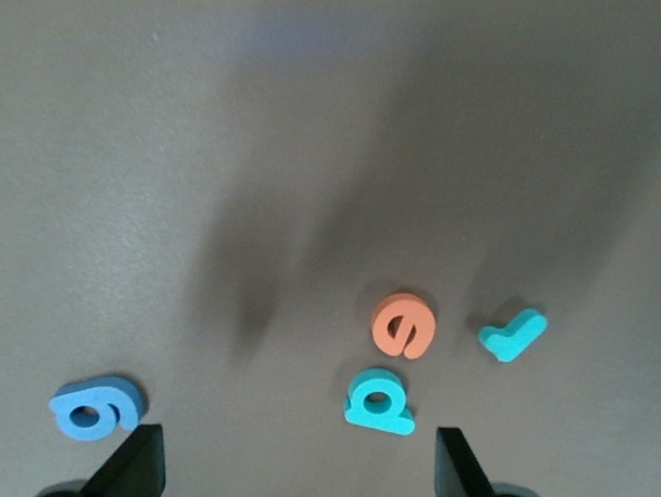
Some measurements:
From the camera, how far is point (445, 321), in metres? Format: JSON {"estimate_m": 0.20}
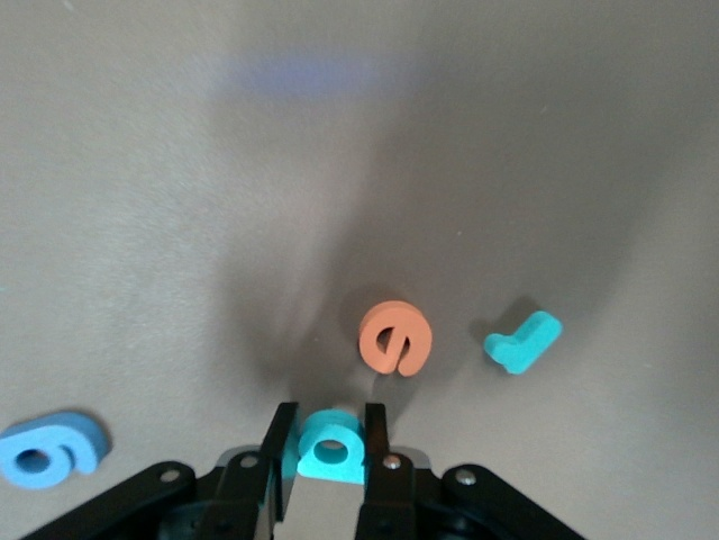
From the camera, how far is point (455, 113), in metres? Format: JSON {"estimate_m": 0.14}
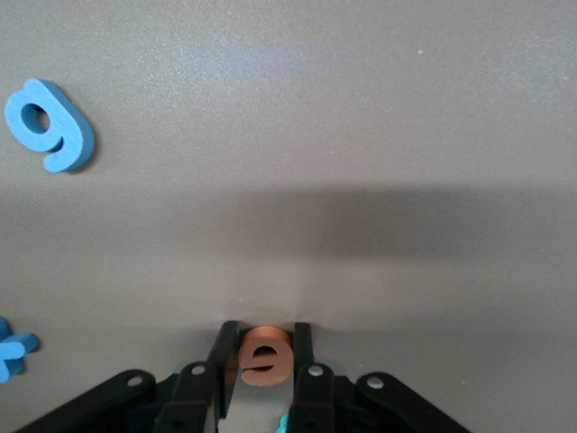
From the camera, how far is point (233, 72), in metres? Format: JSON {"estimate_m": 0.13}
